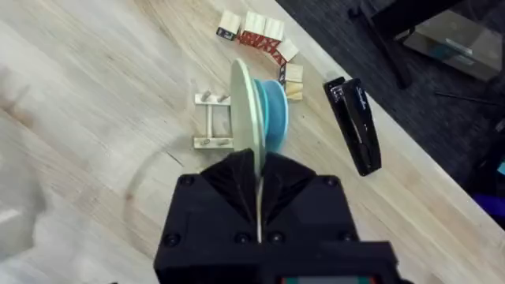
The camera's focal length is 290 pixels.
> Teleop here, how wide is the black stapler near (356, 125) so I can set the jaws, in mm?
62 millimetres
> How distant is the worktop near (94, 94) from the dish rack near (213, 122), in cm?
17.6 centimetres
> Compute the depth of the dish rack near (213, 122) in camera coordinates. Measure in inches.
18.2 inches
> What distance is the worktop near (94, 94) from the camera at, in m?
0.416 metres
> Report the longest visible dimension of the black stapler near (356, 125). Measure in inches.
6.9 inches
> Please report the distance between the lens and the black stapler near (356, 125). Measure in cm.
49.5 centimetres
